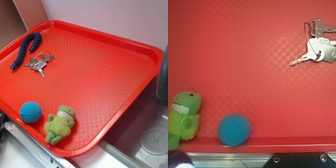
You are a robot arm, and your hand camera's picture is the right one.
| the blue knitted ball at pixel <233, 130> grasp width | 4.2 cm. |
